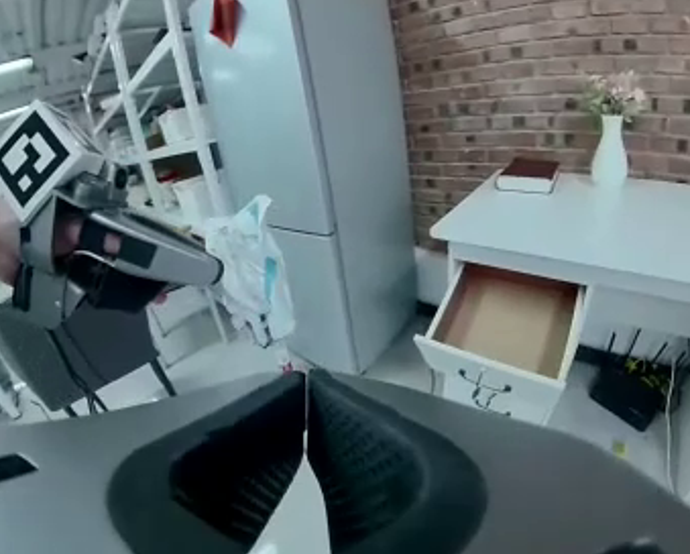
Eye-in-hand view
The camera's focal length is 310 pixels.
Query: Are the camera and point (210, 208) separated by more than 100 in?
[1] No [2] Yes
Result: 1
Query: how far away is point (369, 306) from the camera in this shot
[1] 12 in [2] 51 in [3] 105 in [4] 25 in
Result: 2
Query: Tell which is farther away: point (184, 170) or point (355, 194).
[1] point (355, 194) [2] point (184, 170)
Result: 2
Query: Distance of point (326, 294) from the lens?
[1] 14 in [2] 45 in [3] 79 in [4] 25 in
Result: 2
